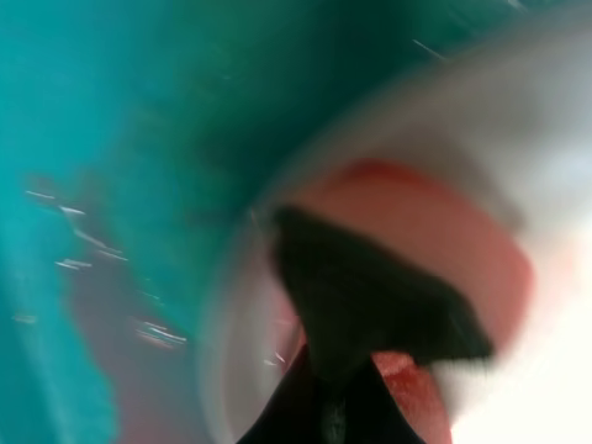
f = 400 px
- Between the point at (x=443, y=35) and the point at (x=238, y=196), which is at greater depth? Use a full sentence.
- Checking the point at (x=443, y=35) against the point at (x=238, y=196), the farther from the camera turns out to be the point at (x=238, y=196).
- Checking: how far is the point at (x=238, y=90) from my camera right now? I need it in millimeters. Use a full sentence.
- Along the camera's viewing axis, the point at (x=238, y=90) is 87 millimetres out.
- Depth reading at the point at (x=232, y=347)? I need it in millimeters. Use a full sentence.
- The point at (x=232, y=347) appears at a camera distance of 123 millimetres.
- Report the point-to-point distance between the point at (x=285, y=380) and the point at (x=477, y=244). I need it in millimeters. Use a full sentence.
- The direct distance between the point at (x=285, y=380) and the point at (x=477, y=244) works out to 52 millimetres.
